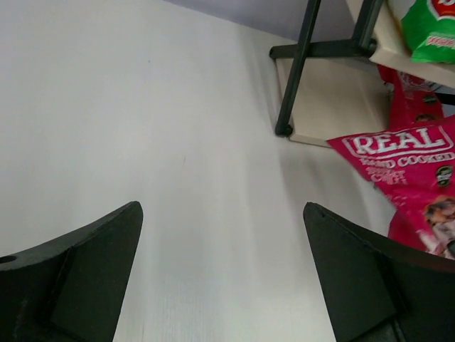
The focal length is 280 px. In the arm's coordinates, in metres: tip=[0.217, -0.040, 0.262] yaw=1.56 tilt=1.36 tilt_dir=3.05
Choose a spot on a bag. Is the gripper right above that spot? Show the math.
Bag: pixel (425, 21)
Where the gripper would land: (158, 272)
Gap right in the picture ≈ 0.259 m
Gap up in the picture ≈ 0.281 m
Picture right, in the arm's axes = (cos(yaw), sin(yaw)) = (cos(1.56), sin(1.56)) = (0.011, 1.000)
Picture up, in the arm's axes = (-sin(yaw), cos(yaw)) = (-1.000, 0.011)
Move = gap right × picture right + gap up × picture up = 0.259 × (0.011, 1.000) + 0.281 × (-1.000, 0.011) = (-0.278, 0.262) m
New position = tip + move = (0.217, -0.040) + (-0.278, 0.262) = (-0.061, 0.222) m
Distance to move = √((-0.278)² + 0.262²) = 0.382 m
Lined up (within 0.02 m)? 0.382 ≥ 0.02, so no
